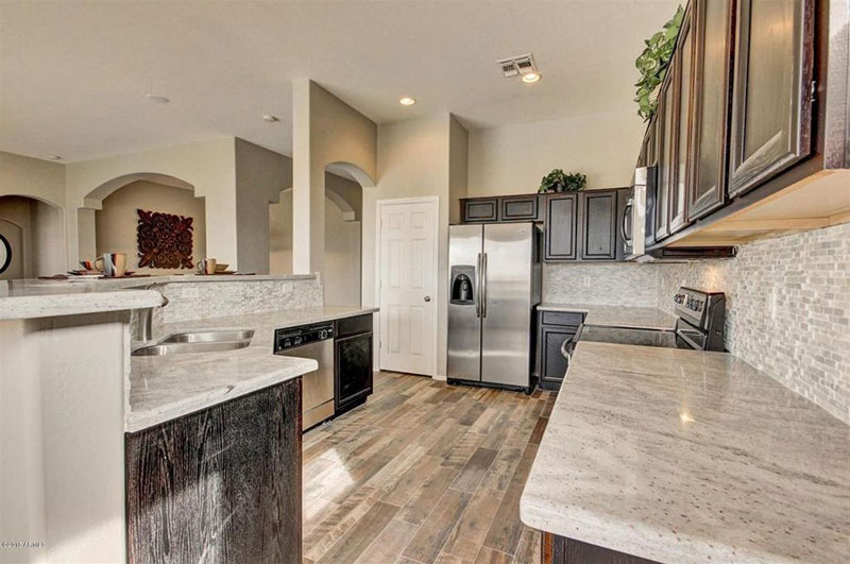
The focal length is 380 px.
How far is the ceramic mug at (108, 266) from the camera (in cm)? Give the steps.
Endpoints: (95, 265), (126, 265)
True size ≈ 17.3 cm
Apparent size = 126 - 95 = 31 px
Depth = focal length * true size / apparent size = 380 * 17.3 / 31 = 212.1 cm
